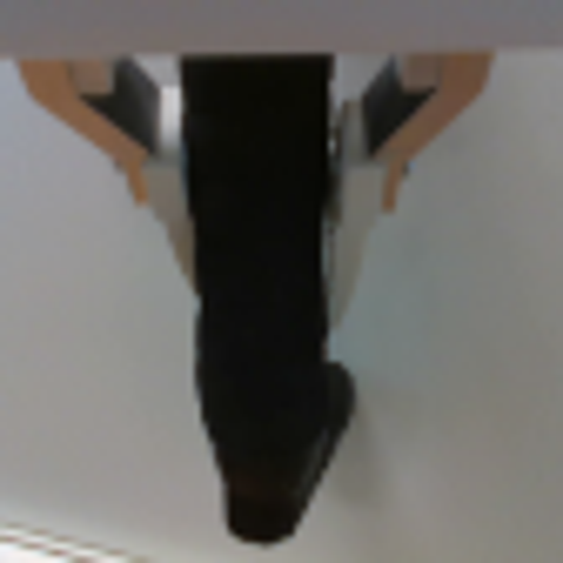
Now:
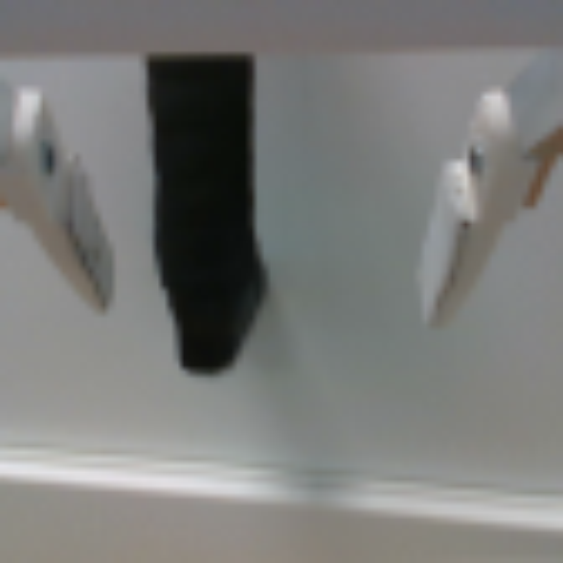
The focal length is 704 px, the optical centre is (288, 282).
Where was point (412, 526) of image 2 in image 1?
out of view
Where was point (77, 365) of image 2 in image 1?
[71, 439]
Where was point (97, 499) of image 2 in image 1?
out of view
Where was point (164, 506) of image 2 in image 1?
out of view
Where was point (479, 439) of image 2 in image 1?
out of view
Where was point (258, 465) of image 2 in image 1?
out of view
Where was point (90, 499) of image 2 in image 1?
out of view
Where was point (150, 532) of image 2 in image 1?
out of view
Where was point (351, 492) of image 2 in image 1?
out of view
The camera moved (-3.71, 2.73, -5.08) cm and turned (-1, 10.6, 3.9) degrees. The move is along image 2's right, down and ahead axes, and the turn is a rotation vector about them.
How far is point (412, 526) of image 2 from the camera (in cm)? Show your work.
Match in image 1: out of view, so can't triangulate
Depth by eye ≈ 29.8 cm
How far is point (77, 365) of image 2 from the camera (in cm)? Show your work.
Match in image 1: (71, 439)
Lens distortion: small
Without the rotation = (71, 439) rotated by (1, -10.6, -3.9) degrees = (-69, 458)
Disparity in x = -69 - 77 = -146 px
Pixels from centre = -69 - 288 = -357 px
Depth = (focal length × move right - pixels from centre × move ahead) / disparity = (704 × (-3.71) - (-357) × (-5.08)) / (-146) = (-2611.84 - 1813.56) / (-146) = -4425.4 / (-146) = 30.3 cm
